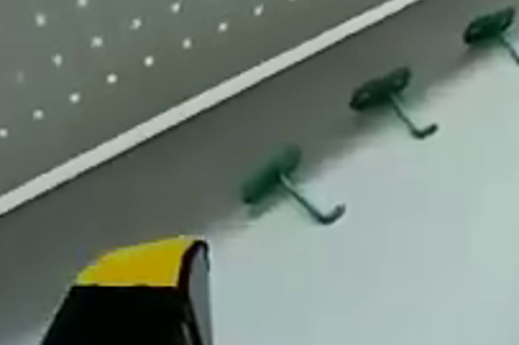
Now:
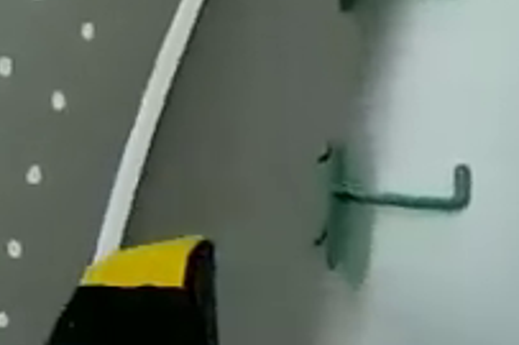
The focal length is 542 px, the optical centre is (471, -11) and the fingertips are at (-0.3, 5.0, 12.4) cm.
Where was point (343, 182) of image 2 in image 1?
[285, 174]
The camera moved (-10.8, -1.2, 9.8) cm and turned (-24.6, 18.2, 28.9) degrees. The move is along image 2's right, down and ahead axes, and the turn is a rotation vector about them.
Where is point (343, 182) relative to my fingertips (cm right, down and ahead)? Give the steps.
Same point in image 1: (285, 174)
Lens distortion: noticeable, but triangulation still works here
Without the rotation = (285, 174) rotated by (24.6, -18.2, -28.9) degrees = (164, 65)
Parallax in x = 164 − 343 = -179 px
Pixels from centre = 164 − 471 = -307 px
Depth = (focal length × move right − pixels from centre × move ahead) ÷ parallax = (542 × (-10.8) − (-307) × 9.8) ÷ (-179) = (-5853.6 − (-3008.6)) ÷ (-179) = -2845 ÷ (-179) = 15.9 cm
Right of the camera ≈ -4.0 cm
Down from the camera ≈ 6.1 cm
Offset = (right, down, depth) − fingertips = (-4.0, 6.1, 15.9) − (-0.3, 5.0, 12.4) = (-3.7, 1.1, 3.5) cm
Between the fingers? no
